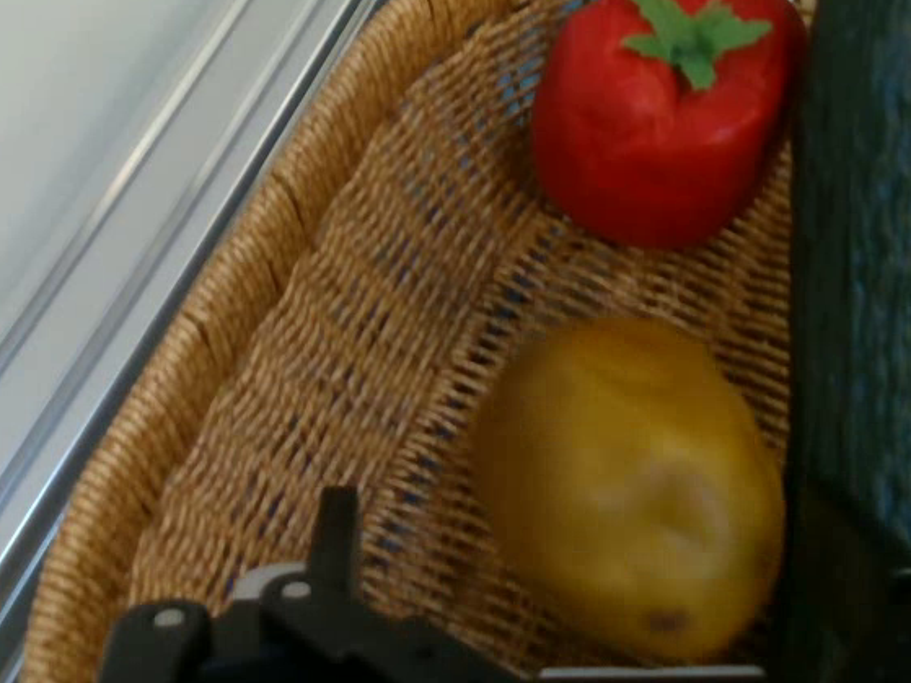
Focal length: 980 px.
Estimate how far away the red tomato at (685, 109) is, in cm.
26.3
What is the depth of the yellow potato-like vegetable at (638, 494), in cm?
21.9
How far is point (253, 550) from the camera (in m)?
0.256
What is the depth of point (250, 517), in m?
0.257
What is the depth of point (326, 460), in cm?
27.3
